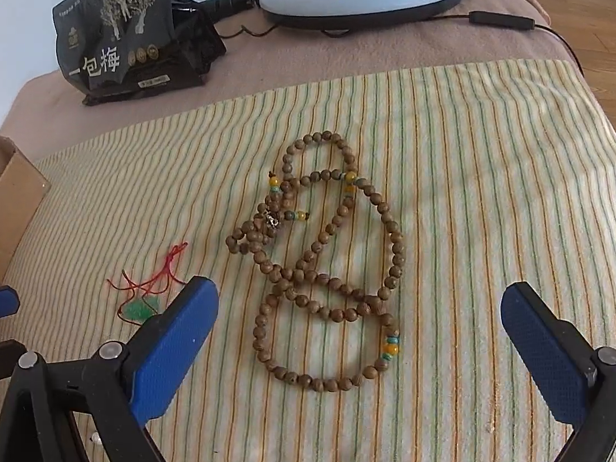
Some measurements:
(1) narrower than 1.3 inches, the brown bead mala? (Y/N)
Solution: N.
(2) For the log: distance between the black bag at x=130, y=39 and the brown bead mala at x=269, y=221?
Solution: 10.9 inches.
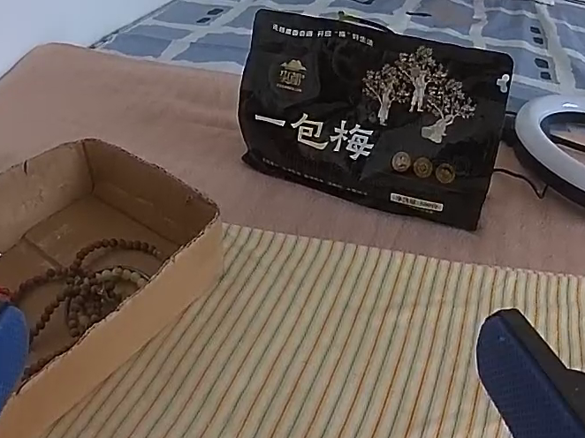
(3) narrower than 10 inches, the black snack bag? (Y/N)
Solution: Y.
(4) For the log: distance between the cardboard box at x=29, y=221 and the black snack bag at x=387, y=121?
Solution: 12.4 inches.
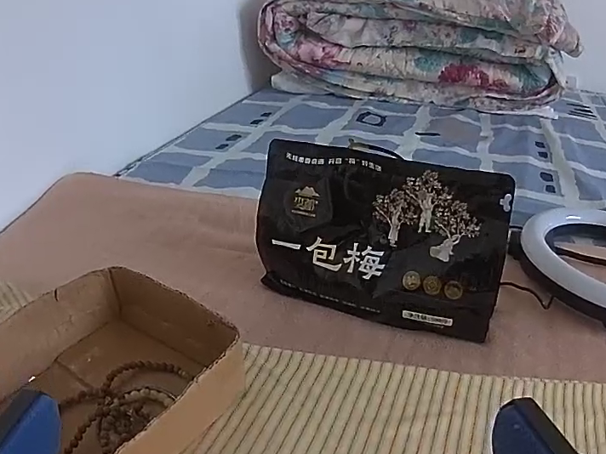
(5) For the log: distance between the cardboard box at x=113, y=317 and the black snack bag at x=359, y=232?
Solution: 9.6 inches.
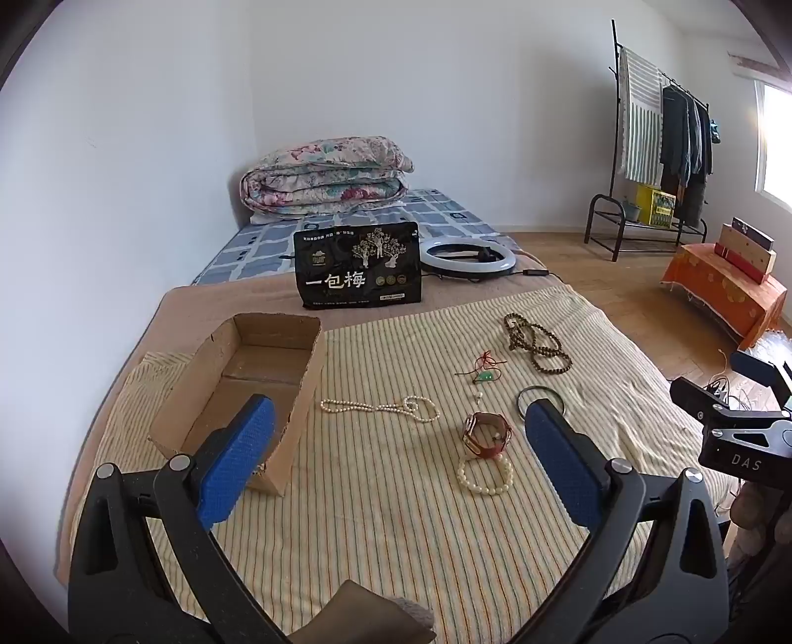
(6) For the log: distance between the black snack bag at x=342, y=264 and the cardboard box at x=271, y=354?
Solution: 8.3 inches.
